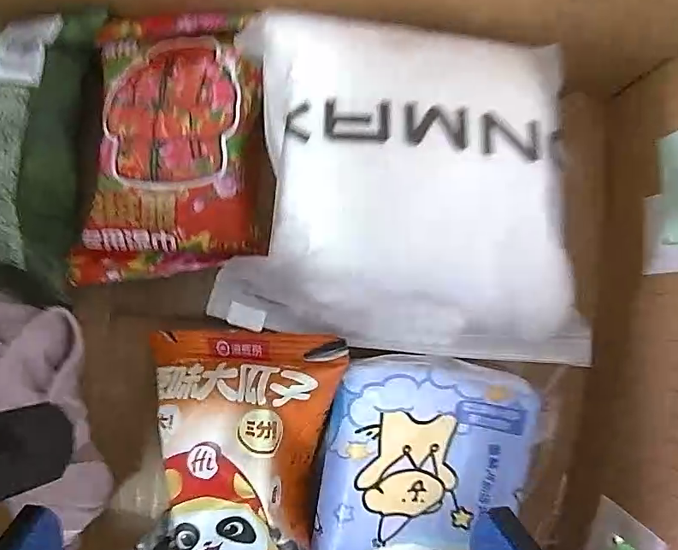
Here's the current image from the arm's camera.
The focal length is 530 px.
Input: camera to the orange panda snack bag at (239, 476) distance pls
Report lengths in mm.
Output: Along the camera's viewing axis, the orange panda snack bag at (239, 476) is 157 millimetres out.
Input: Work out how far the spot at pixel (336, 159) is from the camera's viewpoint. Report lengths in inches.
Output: The depth of the spot at pixel (336, 159) is 5.5 inches.
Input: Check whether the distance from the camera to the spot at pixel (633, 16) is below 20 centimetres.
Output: yes
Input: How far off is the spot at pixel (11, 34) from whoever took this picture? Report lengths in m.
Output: The z-distance from the camera to the spot at pixel (11, 34) is 0.146 metres.
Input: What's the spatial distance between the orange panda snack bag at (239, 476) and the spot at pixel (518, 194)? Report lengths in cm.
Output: Straight-line distance, the orange panda snack bag at (239, 476) to the spot at pixel (518, 194): 12.1 centimetres.
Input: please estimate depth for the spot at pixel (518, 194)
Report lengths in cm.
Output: The range from the camera to the spot at pixel (518, 194) is 14.0 centimetres.
